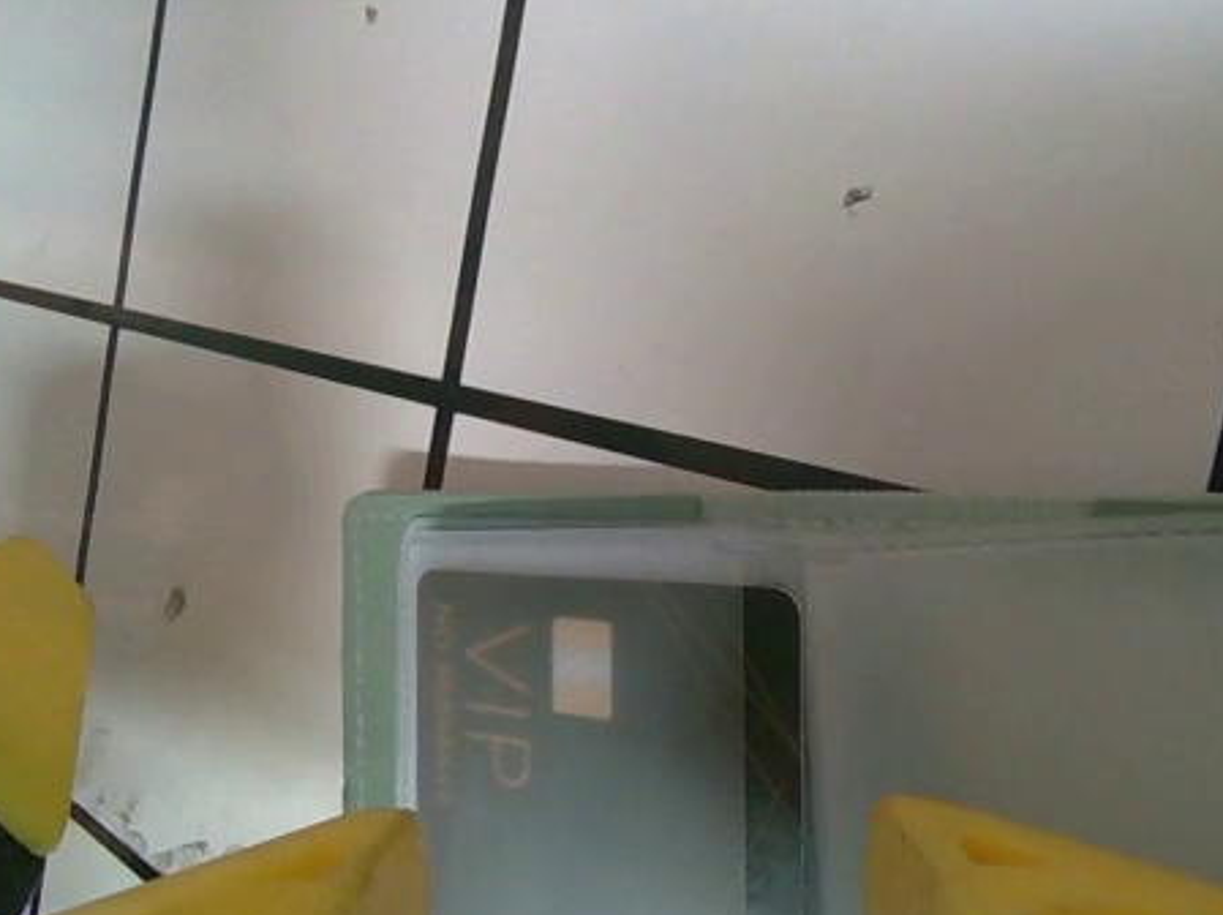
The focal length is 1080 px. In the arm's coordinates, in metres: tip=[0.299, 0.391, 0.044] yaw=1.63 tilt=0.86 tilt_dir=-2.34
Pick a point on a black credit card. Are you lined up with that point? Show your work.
Black credit card: pixel (608, 723)
Spot straight below the gripper: (737, 830)
Offset right in the image: about -0.013 m
Offset up in the image: about 0.010 m
Image right, in the arm's axes = (cos(yaw), sin(yaw)) = (cos(1.63), sin(1.63)) = (-0.059, 0.998)
Image up, in the arm's axes = (-sin(yaw), cos(yaw)) = (-0.998, -0.059)
Move = offset right * image right + offset up * image up = -0.013 * (-0.059, 0.998) + 0.010 * (-0.998, -0.059) = (-0.009, -0.014) m
Goal = tip + move = (0.299, 0.391) + (-0.009, -0.014) = (0.290, 0.377) m
Length of the move = sqrt((-0.009)^2 + (-0.014)^2) = 0.017 m
Lined up (within 0.02 m)? 0.017 < 0.02, so yes
